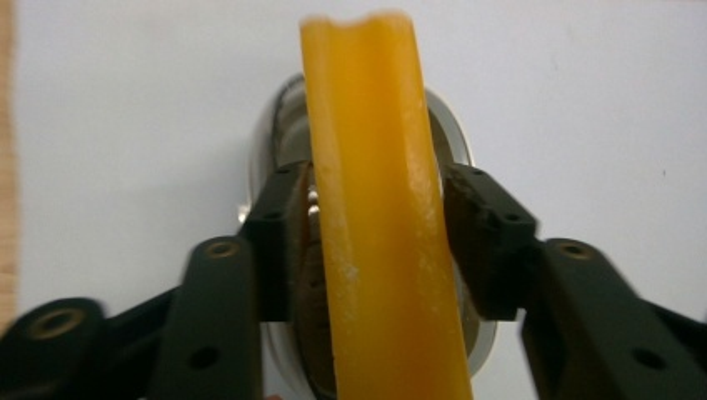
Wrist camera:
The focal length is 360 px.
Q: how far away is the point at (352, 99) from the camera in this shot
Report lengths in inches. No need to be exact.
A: 4
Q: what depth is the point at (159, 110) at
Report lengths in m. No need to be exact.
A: 0.18
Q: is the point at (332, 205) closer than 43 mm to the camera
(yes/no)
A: no
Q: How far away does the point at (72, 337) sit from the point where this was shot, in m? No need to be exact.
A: 0.06
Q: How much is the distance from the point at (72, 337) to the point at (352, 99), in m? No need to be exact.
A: 0.08
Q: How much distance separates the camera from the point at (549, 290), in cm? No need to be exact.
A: 7
